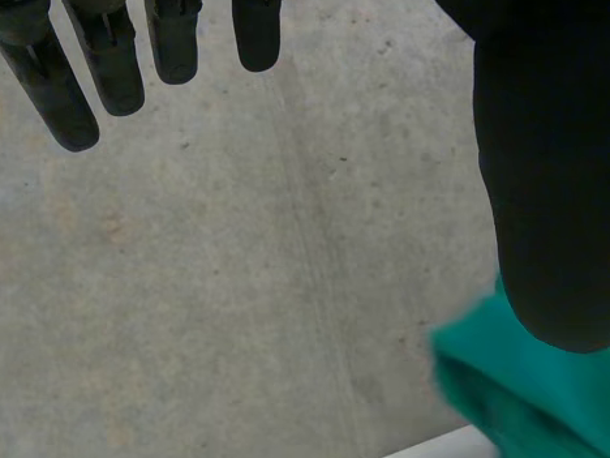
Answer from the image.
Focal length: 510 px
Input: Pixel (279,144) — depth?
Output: approx. 27.9 inches
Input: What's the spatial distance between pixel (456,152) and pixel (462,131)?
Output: approx. 1.3 inches
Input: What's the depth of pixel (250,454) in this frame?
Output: approx. 26.3 inches
